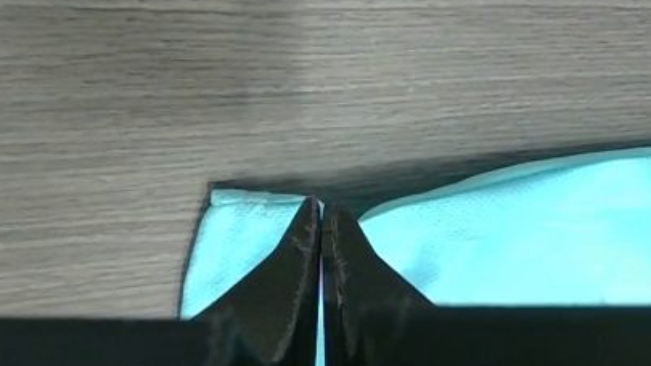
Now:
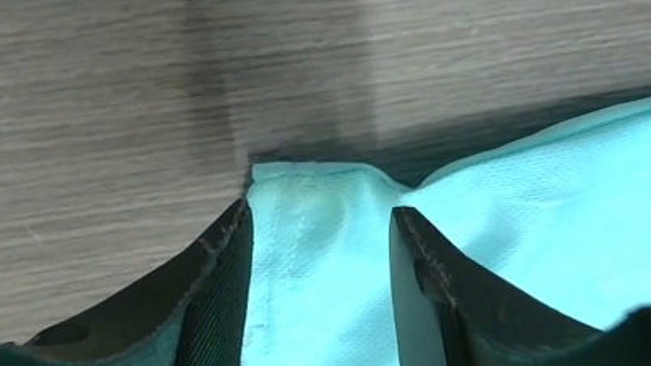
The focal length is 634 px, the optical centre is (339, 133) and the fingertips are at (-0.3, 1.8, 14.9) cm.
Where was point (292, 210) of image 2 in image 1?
[243, 234]
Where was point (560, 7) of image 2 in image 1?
[483, 75]
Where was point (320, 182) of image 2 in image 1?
[271, 210]
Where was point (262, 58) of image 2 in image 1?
[227, 98]
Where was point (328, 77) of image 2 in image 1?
[283, 119]
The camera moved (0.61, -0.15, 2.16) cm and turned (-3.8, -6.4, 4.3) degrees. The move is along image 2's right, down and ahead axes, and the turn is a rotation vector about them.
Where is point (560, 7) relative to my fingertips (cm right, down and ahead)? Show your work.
Same point in image 1: (483, 75)
Lens distortion: small
Without the rotation = (483, 75) rotated by (3.8, 6.4, -4.3) degrees = (555, 16)
Shift in y = 16 - 7 = 9 px, too small to triangulate
Depth by eye ~ 16.1 cm
Right of the camera = (x - centre x) * depth / focal length = (560 - 339) * 16.1 / 634 = 5.6 cm
Down from the camera = (y - centre y) * depth / focal length = (7 - 133) * 16.1 / 634 = -3.2 cm
Offset = (right, down, depth) - fingertips = (5.6, -3.2, 16.1) - (-0.3, 1.8, 14.9) = (5.9, -5.0, 1.2) cm
Would closing now pinch that exact spot? no
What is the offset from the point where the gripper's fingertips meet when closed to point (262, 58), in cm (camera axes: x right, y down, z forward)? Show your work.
Same point in image 1: (227, 98)
Lens distortion: small
Without the rotation = (227, 98) rotated by (3.8, 6.4, -4.3) degrees = (295, 62)
Shift in x = 295 - 262 = 33 px
Pixels from centre = 295 - 339 = -44 px
Depth = (focal length * move right - pixels from centre * move ahead) / shift = (634 * 0.61 - (-44) * 2.16) / 33 = (386.74 - (-95.04)) / 33 = 481.78 / 33 = 14.6 cm
Right of the camera = (x - centre x) * depth / focal length = (262 - 339) * 14.6 / 634 = -1.8 cm
Down from the camera = (y - centre y) * depth / focal length = (58 - 133) * 14.6 / 634 = -1.7 cm
Offset = (right, down, depth) - fingertips = (-1.8, -1.7, 14.6) - (-0.3, 1.8, 14.9) = (-1.5, -3.5, -0.3) cm
Would closing now pinch that exact spot? no
